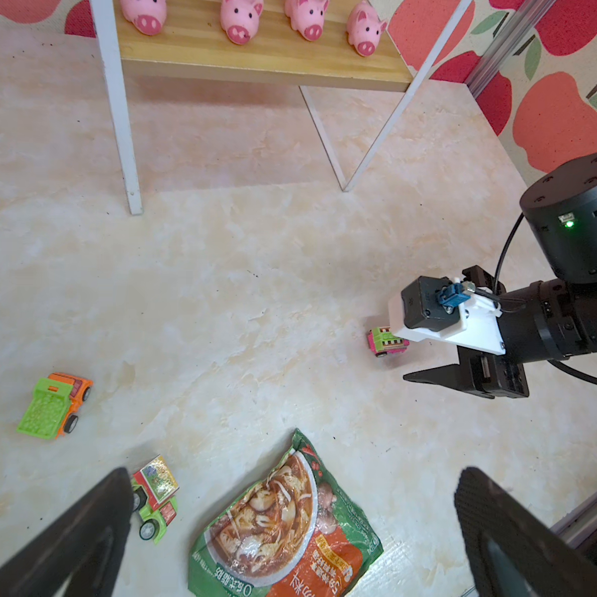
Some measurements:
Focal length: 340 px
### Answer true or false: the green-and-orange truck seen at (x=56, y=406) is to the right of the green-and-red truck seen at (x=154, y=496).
false

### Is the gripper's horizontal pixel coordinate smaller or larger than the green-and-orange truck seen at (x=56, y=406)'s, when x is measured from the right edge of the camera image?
smaller

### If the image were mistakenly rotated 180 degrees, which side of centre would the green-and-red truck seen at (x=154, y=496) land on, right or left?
right

